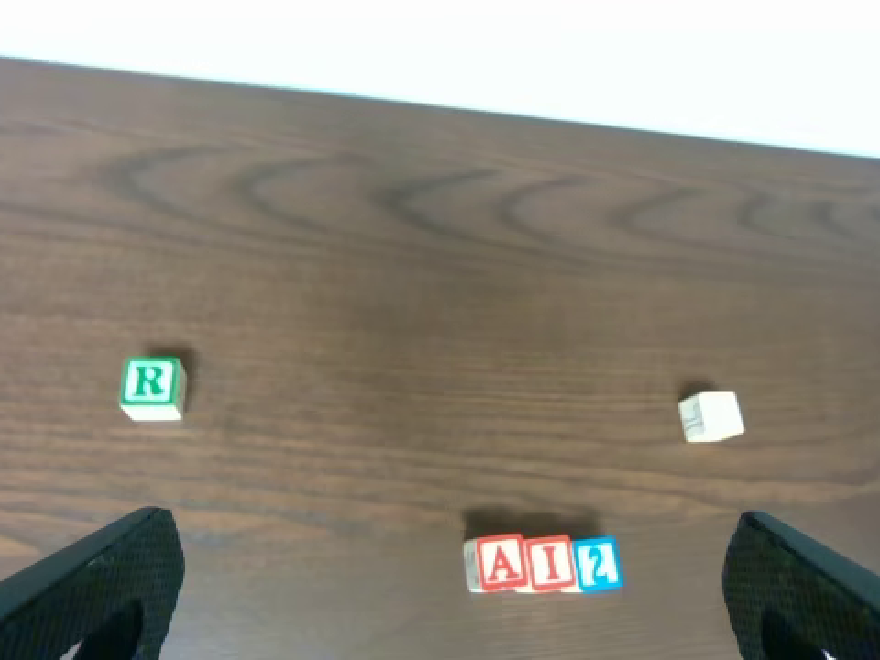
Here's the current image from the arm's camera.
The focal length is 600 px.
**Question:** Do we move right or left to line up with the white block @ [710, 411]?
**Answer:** Right

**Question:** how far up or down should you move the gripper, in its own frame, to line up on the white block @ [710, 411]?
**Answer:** 16.7 cm down

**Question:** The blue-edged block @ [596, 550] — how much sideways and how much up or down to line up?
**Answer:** 9.2 cm right; 21.1 cm down

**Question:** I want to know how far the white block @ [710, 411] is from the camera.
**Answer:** 42.5 cm

